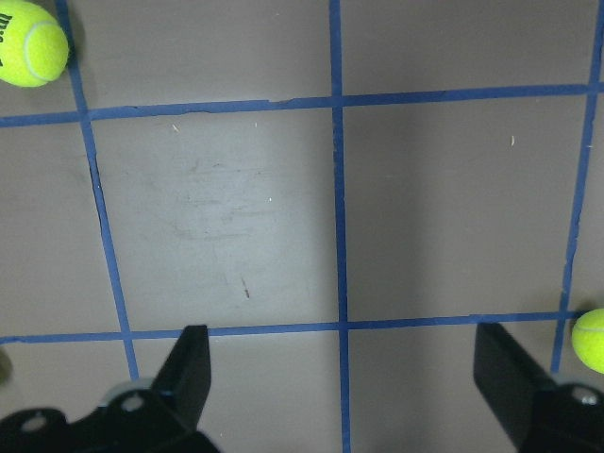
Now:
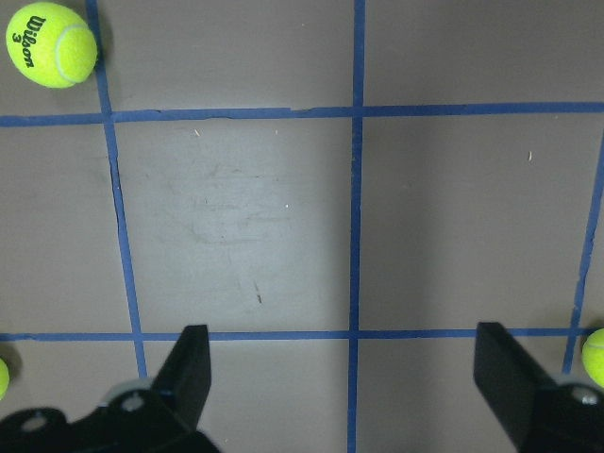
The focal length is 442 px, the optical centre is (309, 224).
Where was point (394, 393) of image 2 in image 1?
[385, 382]
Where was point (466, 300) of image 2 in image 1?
[454, 287]
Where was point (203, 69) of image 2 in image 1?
[178, 63]
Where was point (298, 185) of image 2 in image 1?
[281, 178]
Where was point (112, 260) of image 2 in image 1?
[97, 260]
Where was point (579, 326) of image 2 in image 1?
[569, 309]
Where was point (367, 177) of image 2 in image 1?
[350, 168]
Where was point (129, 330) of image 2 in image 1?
[118, 329]
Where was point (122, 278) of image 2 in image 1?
[107, 278]
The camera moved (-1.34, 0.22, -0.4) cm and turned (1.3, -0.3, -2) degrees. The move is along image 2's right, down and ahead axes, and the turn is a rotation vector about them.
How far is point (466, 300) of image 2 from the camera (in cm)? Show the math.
Match in image 1: (454, 287)
Lens distortion: small
With the camera's turn undone = (454, 287) rotated by (-1.3, 0.3, 2) degrees = (455, 302)
Disparity in x = 455 - 466 = -11 px
Pixels from centre = 455 - 309 = 146 px
Depth = (focal length · move right - pixels from centre · move ahead) / disparity = (442 · (-1.34) - 146 · (-0.4)) / (-11) = (-592.28 - (-58.4)) / (-11) = -533.88 / (-11) = 48.5 cm
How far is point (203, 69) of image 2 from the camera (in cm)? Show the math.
Match in image 1: (178, 63)
Lens distortion: small
With the camera's turn undone = (178, 63) rotated by (-1.3, 0.3, 2) degrees = (187, 70)
Disparity in x = 187 - 203 = -16 px
Pixels from centre = 187 - 309 = -122 px
Depth = (focal length · move right - pixels from centre · move ahead) / disparity = (442 · (-1.34) - (-122) · (-0.4)) / (-16) = (-592.28 - 48.8) / (-16) = -641.08 / (-16) = 40.1 cm
